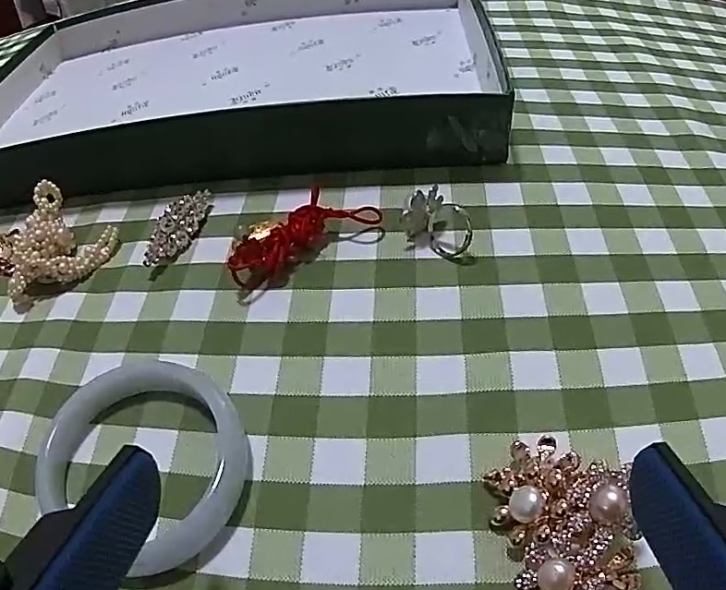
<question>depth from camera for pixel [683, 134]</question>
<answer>25.0 cm, roughly.</answer>
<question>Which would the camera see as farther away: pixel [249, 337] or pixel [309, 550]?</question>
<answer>The more distant is pixel [249, 337].</answer>
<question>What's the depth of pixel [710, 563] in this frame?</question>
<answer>Depth: 7.0 cm.</answer>
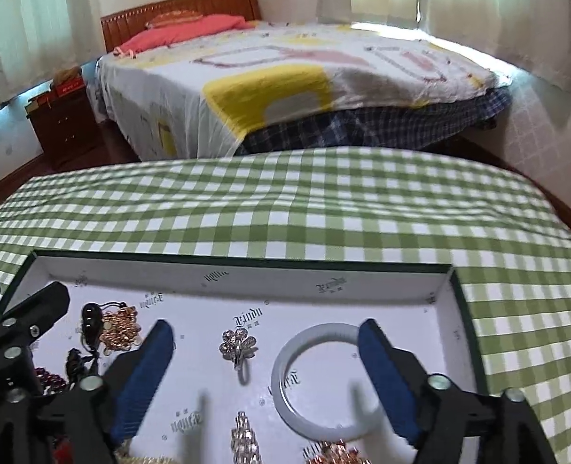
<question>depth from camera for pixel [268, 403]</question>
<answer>13.7 cm, roughly.</answer>
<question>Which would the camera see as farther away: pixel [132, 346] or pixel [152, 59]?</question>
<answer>The more distant is pixel [152, 59].</answer>
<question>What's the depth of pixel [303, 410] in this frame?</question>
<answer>Depth: 13.4 cm.</answer>
